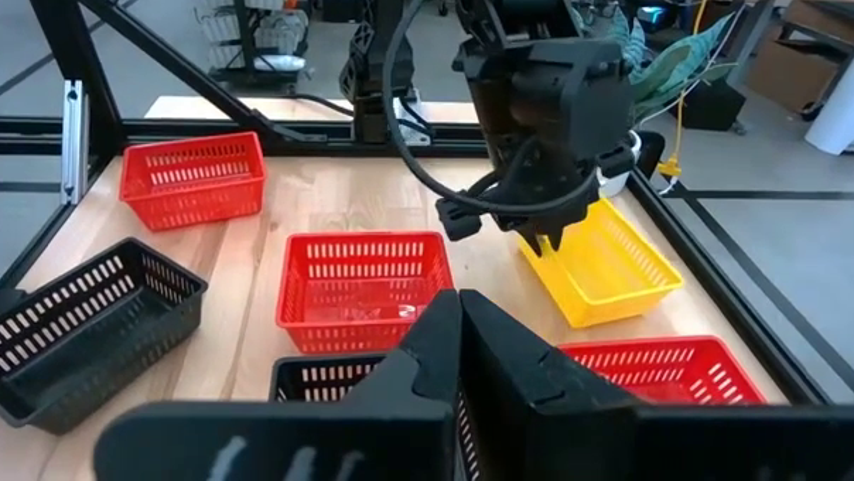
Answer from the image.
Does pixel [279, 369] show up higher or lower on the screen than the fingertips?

Lower

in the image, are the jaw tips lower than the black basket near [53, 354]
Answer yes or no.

No

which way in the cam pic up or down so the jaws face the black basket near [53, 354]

Down

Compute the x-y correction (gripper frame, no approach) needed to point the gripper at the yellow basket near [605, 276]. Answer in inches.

Right: 8.0in and down: 6.7in

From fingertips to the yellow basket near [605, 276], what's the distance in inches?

17.4in

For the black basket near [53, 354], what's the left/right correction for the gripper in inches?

Left: 12.5in

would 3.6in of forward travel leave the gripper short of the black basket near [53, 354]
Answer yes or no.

Yes

